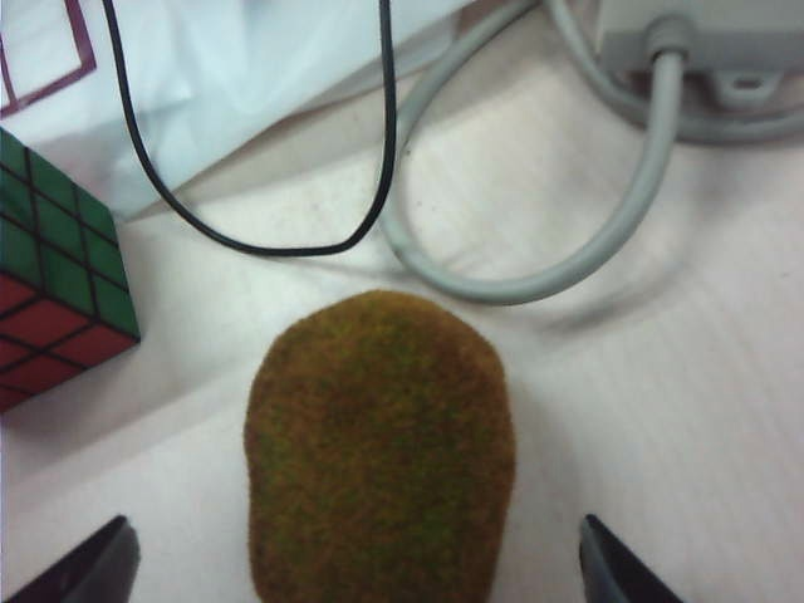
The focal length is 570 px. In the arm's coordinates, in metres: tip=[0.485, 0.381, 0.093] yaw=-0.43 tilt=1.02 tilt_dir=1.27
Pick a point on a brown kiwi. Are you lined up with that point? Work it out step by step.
Brown kiwi: at (377, 447)
Where the gripper would land if lowered vertically: (358, 522)
Error right in the image ≈ 0.004 m
Error up in the image ≈ 0.012 m
Image right, in the arm's axes = (cos(yaw), sin(yaw)) = (cos(-0.43), sin(-0.43)) = (0.909, -0.417)
Image up, in the arm's axes = (-sin(yaw), cos(yaw)) = (0.417, 0.909)
Move = error right × image right + error up × image up = 0.004 × (0.909, -0.417) + 0.012 × (0.417, 0.909) = (0.009, 0.009) m
Goal = tip + move = (0.485, 0.381) + (0.009, 0.009) = (0.494, 0.390) m
Length of the move = √(0.009² + 0.009²) = 0.013 m
Lined up (within 0.02 m)? 0.013 < 0.02, so yes
